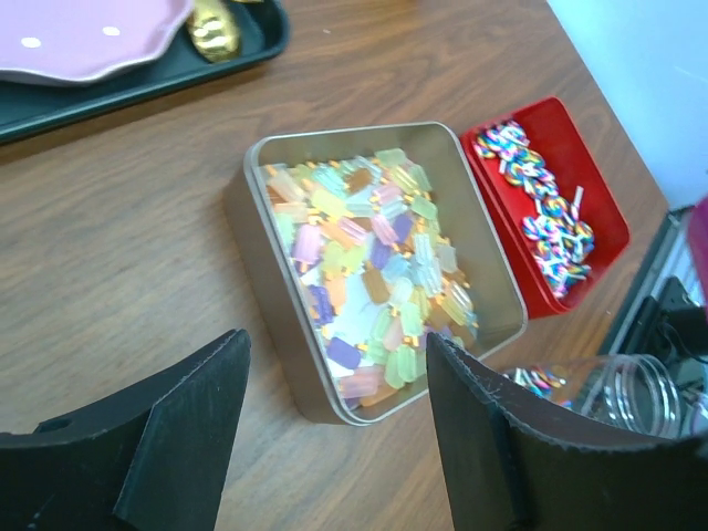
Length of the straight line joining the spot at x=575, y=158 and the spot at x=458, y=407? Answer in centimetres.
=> 46.0
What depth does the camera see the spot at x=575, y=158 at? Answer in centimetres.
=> 47.9
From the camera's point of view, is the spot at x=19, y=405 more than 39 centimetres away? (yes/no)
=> No.
